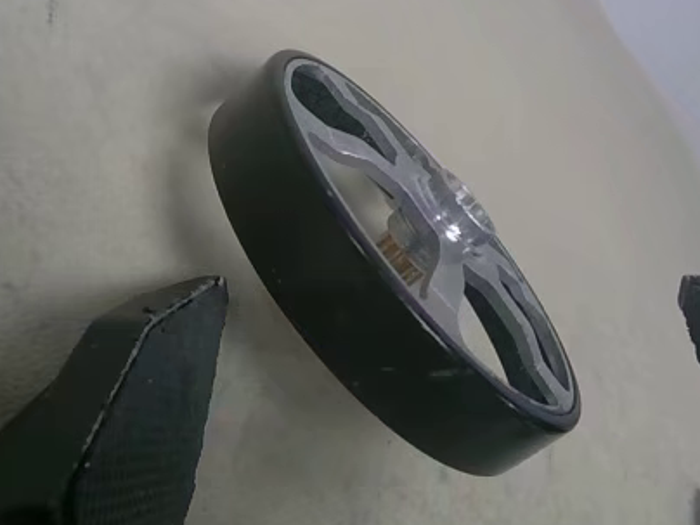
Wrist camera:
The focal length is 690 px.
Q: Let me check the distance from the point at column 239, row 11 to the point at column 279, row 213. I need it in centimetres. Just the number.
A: 8
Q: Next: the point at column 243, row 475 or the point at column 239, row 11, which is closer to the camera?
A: point at column 243, row 475
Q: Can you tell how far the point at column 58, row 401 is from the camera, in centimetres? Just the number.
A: 7
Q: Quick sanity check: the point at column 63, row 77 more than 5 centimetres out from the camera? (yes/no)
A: yes
